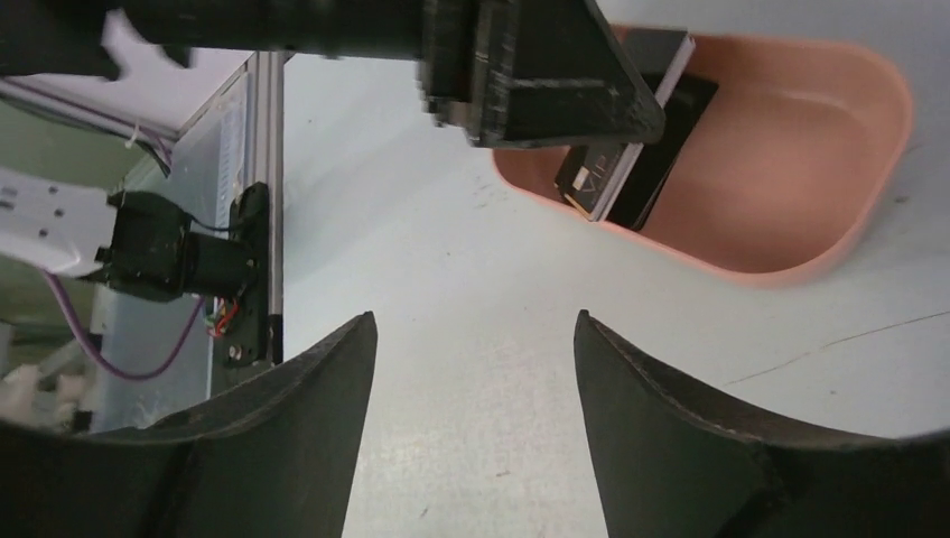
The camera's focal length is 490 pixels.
<question>if the hand moves 200 millimetres straight ahead, does it still fall short of the pink tray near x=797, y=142
(yes/no)</question>
<answer>No</answer>
<question>How much lateral travel brings the tool tip in line with the pink tray? Use a full sentence.</question>
<answer>Centering the tool tip on the pink tray calls for a sideways translation of 152 millimetres right.</answer>
